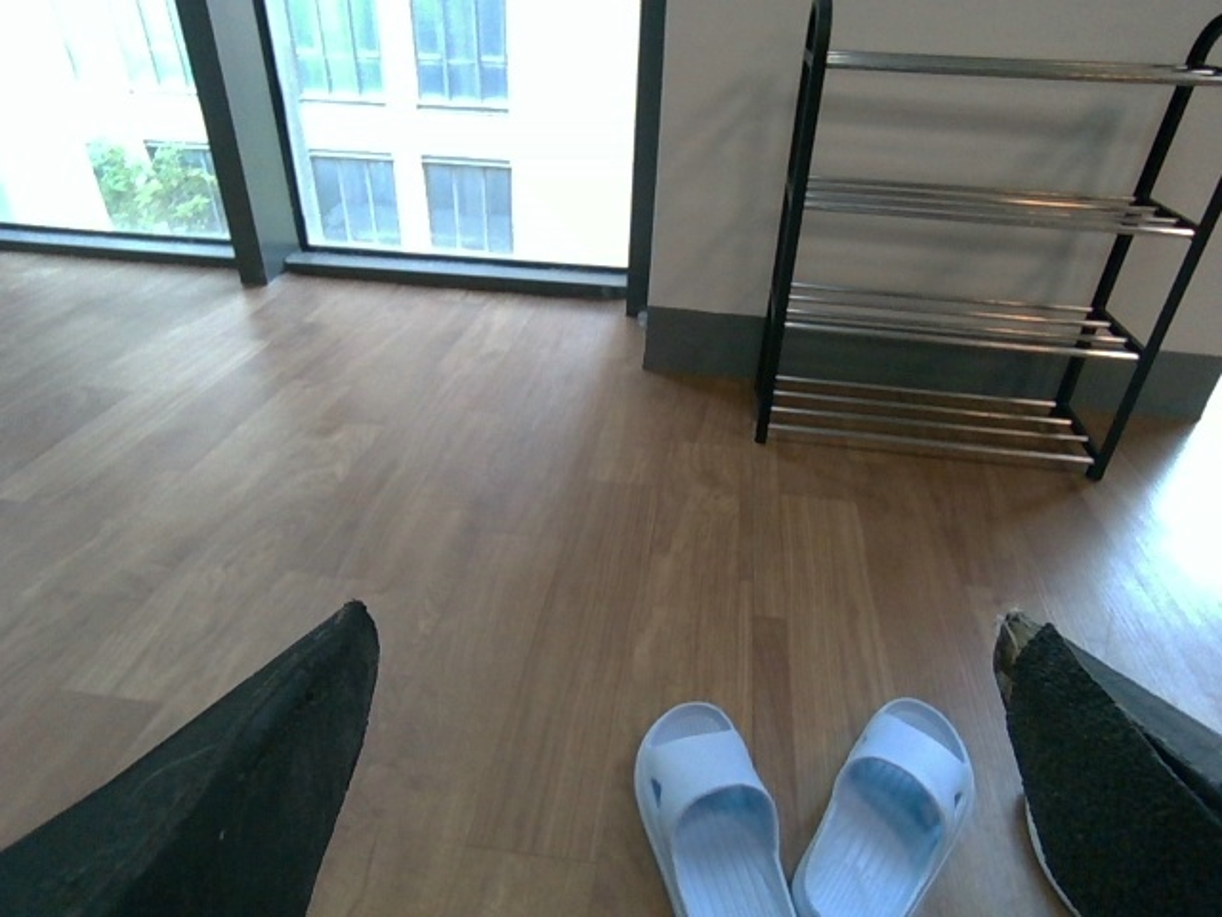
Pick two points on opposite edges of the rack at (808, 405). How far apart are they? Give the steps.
True size ≈ 51.3 cm
Edges: (783, 206), (1202, 252)
Size in the image = √((1202 − 783)² + (252 − 206)²) = 422 px
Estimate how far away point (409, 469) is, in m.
1.07
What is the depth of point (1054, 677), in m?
0.09
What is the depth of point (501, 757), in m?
0.68
